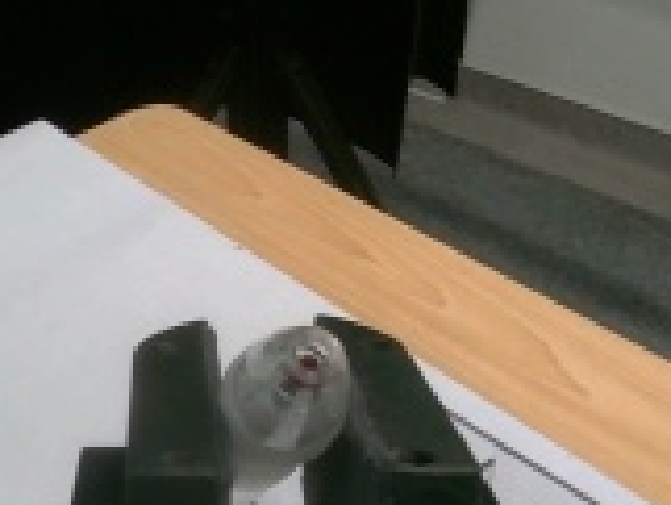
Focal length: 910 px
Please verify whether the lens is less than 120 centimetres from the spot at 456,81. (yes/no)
no

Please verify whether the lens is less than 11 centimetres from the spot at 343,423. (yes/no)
yes

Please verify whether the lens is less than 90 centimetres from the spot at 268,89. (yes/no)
no

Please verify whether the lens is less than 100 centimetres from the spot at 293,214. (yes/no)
yes

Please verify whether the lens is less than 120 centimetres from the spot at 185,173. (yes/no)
yes

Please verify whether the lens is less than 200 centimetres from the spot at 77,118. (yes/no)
yes

